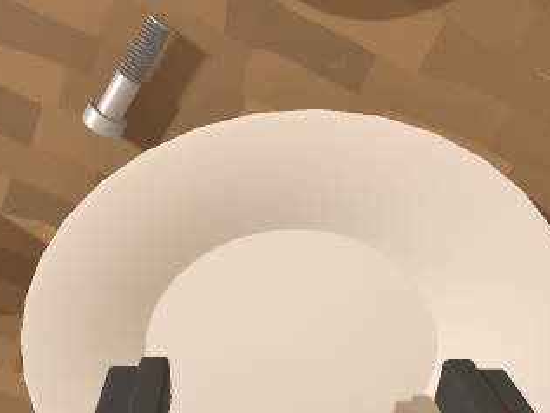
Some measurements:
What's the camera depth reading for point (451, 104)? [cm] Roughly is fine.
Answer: 16 centimetres
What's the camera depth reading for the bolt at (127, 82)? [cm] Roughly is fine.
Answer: 15 centimetres
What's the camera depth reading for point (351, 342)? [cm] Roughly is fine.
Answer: 19 centimetres
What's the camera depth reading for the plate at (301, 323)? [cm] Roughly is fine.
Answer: 19 centimetres
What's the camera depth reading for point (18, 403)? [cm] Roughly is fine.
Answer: 20 centimetres
